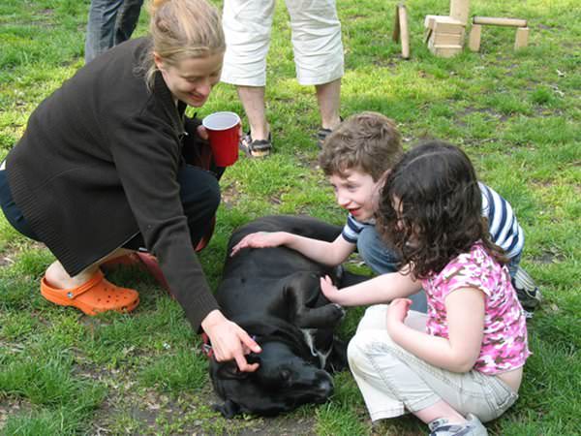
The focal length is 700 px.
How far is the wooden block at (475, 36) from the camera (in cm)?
818.8
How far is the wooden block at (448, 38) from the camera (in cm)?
799.2
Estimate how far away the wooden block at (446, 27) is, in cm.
793.0
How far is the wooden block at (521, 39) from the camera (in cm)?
819.5
